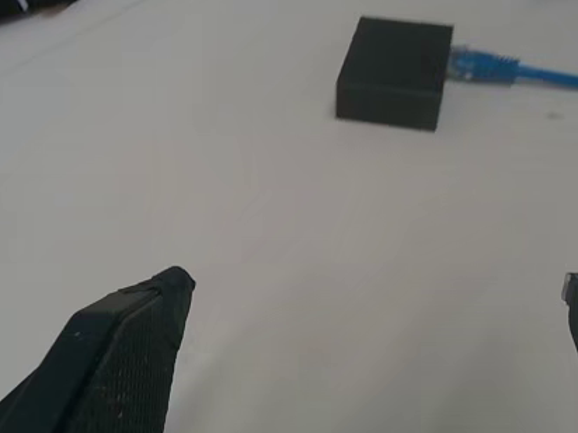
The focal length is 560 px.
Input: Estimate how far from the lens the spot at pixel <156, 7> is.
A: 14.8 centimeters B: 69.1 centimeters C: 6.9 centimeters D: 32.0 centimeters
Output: D
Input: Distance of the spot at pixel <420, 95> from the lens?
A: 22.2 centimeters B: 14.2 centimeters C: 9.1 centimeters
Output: A
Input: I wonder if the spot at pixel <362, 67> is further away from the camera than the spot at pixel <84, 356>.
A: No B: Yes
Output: B
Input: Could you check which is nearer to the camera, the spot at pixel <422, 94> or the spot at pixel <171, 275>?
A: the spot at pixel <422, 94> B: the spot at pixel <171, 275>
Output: B
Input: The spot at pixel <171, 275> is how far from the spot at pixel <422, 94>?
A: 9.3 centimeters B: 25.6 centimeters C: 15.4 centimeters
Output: C
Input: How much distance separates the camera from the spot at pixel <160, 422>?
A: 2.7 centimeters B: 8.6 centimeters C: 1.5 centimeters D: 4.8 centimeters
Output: B
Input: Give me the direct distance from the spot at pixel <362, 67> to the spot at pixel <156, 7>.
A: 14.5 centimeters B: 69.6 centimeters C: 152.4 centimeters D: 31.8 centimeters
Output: A
